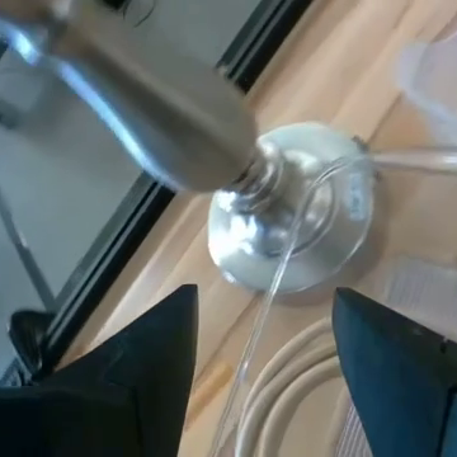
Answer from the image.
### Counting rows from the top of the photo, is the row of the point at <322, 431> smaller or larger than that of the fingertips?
larger

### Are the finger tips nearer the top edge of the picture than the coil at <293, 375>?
yes

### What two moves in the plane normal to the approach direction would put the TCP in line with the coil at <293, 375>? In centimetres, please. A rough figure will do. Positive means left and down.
-3, 13

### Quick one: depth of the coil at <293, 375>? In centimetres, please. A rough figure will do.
28

